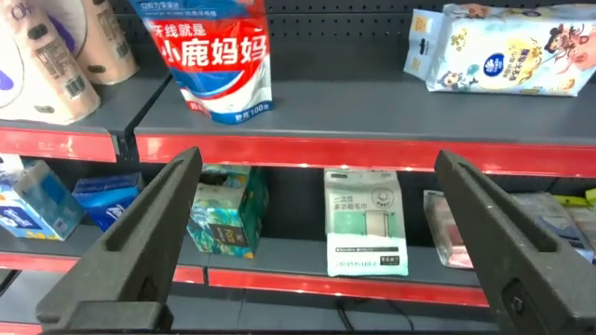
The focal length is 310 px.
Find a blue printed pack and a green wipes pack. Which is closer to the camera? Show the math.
Blue printed pack: pixel (104, 194), depth ≈ 79.6 cm
Green wipes pack: pixel (367, 250), depth ≈ 68.5 cm
Comparison: 68.5 < 79.6
Closer to the camera: green wipes pack
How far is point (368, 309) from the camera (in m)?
1.012
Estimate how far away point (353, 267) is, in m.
0.675
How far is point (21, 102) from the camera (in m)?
0.453
